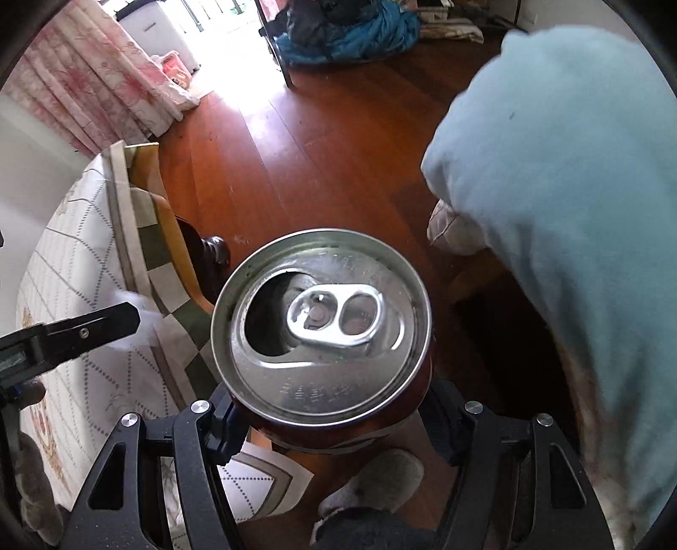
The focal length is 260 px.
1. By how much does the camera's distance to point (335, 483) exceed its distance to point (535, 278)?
38.9cm
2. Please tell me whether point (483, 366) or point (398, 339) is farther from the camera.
point (483, 366)
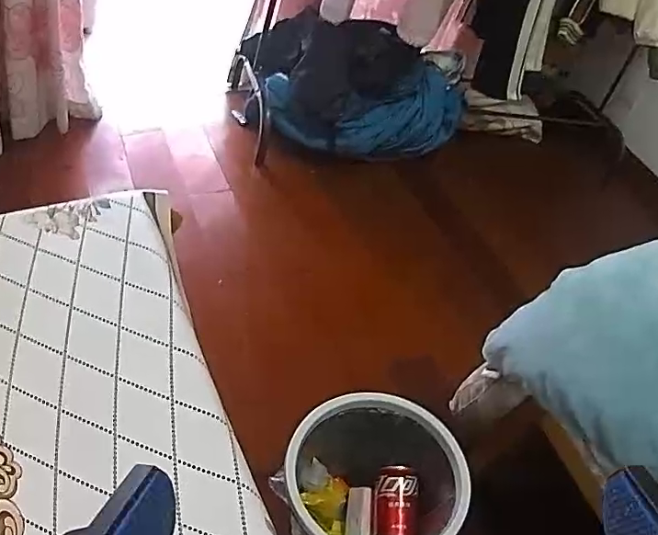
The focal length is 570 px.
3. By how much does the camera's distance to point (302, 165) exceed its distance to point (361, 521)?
78.4cm
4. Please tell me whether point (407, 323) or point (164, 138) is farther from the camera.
point (164, 138)
